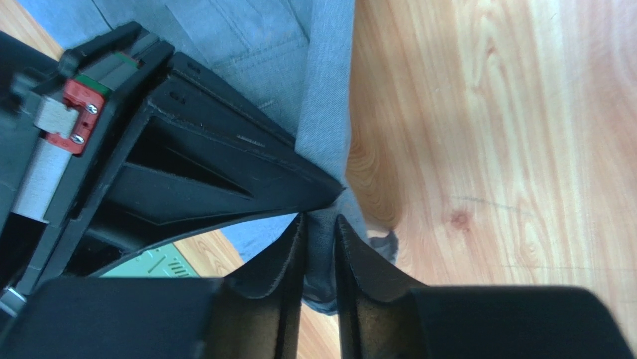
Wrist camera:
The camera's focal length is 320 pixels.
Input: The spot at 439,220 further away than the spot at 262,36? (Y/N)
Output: Y
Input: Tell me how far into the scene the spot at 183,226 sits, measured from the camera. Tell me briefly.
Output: 12.9 centimeters from the camera.
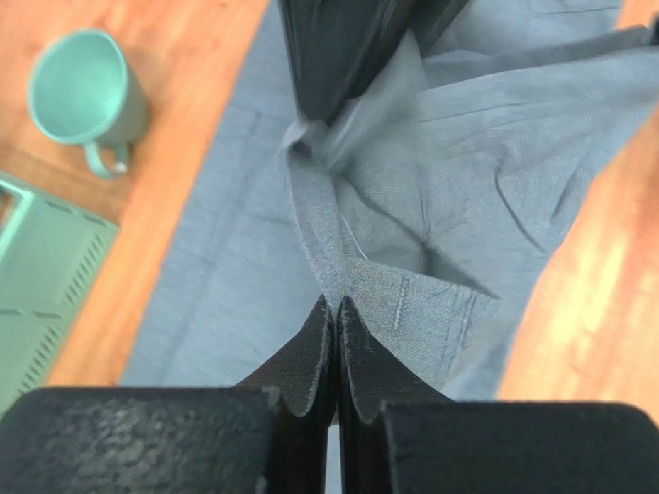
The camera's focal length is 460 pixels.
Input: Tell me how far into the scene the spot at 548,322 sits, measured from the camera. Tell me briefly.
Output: 30.2 centimeters from the camera.
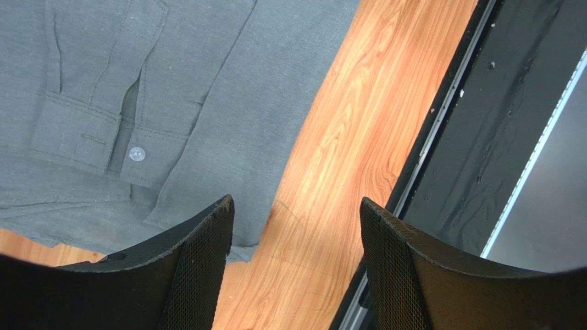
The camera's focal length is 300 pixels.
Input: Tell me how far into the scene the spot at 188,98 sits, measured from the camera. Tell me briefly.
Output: 24.6 centimeters from the camera.
